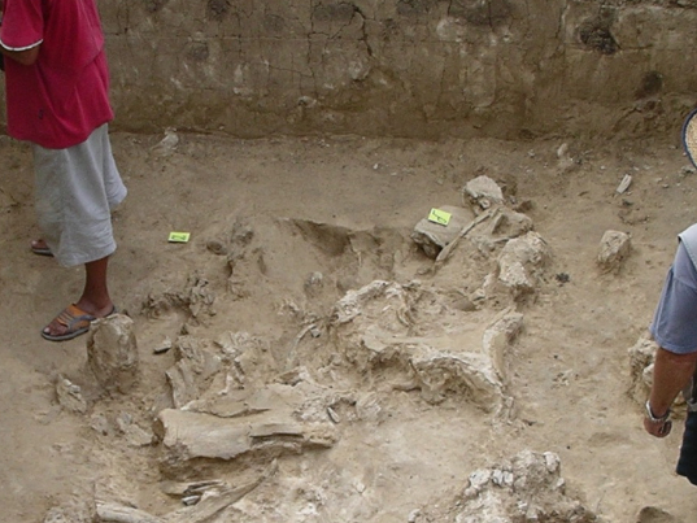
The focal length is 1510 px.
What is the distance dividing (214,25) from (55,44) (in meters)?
1.26

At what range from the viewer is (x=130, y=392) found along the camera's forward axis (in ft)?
15.2

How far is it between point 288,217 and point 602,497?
1753 millimetres

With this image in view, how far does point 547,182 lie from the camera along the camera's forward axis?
5.51 metres

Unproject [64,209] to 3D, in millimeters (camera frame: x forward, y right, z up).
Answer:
(4639, -883, 162)

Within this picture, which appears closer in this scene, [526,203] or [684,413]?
[684,413]

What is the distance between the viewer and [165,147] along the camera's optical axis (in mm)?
5668

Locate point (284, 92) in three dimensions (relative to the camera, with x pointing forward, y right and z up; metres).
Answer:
(5.65, -0.24, 0.63)

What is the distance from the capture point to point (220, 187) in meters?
5.49

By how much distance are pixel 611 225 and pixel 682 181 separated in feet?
1.19

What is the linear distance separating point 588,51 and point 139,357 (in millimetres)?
2022

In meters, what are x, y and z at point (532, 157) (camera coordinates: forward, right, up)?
(5.63, 0.68, 0.38)

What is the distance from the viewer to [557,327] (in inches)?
185

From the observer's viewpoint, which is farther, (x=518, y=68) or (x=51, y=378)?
(x=518, y=68)

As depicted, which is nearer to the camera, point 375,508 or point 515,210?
point 375,508

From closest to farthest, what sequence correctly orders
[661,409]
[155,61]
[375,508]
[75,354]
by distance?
[661,409] → [375,508] → [75,354] → [155,61]

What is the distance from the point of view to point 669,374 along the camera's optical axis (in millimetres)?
3188

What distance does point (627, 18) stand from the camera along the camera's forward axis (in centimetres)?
545

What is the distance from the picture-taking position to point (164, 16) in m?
5.47

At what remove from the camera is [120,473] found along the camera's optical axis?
4297 millimetres

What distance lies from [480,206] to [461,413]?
1.23m

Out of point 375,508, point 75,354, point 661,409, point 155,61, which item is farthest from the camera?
point 155,61

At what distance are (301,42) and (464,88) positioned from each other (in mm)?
625
